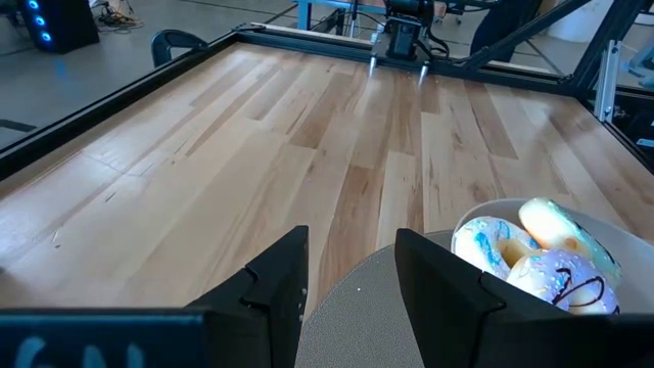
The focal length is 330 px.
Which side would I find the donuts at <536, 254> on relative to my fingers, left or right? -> right
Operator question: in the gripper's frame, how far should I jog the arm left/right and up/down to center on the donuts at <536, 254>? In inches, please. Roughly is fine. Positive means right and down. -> [5, 2]
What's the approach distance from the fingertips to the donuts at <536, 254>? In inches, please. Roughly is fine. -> 3
